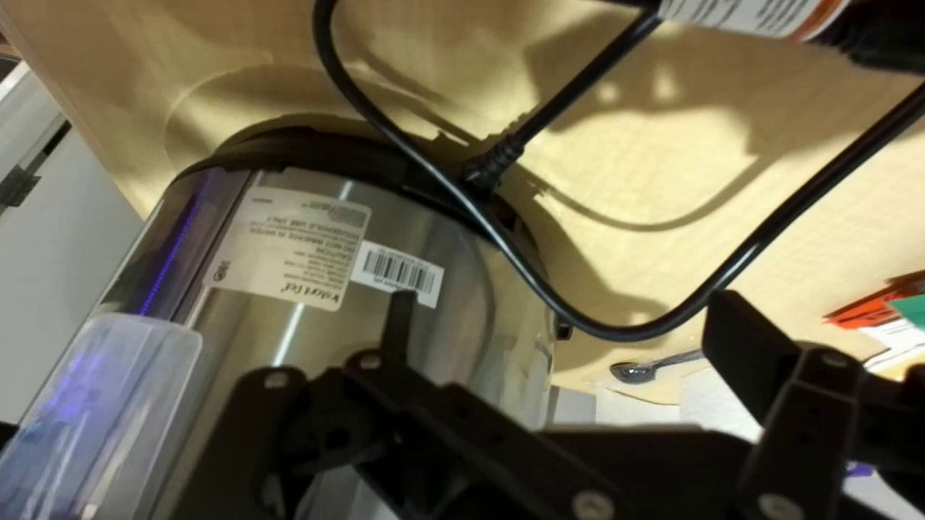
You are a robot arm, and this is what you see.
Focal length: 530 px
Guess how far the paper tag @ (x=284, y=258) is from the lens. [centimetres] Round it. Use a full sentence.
The paper tag @ (x=284, y=258) appears at a camera distance of 23 cm.
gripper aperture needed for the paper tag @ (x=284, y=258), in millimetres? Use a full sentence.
A grasp on the paper tag @ (x=284, y=258) requires a jaw opening of about 59 mm.
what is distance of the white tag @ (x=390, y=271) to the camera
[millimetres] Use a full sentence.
Along the camera's viewing axis, the white tag @ (x=390, y=271) is 235 mm out.
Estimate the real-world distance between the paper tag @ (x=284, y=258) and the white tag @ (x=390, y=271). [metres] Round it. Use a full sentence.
Measured point to point, the paper tag @ (x=284, y=258) and the white tag @ (x=390, y=271) are 0.05 m apart.
